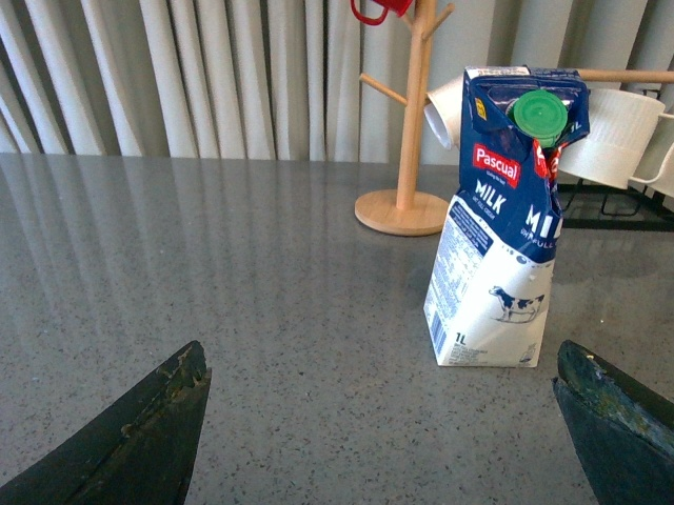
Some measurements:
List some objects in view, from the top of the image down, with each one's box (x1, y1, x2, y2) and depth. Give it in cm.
1. white curtain: [0, 0, 674, 163], 68.0 cm
2. wooden mug tree: [355, 0, 454, 236], 52.7 cm
3. blue white milk carton: [424, 67, 590, 367], 26.5 cm
4. white mug: [424, 77, 463, 149], 44.8 cm
5. white mug: [558, 89, 665, 189], 44.8 cm
6. black metal rack: [558, 179, 674, 231], 57.2 cm

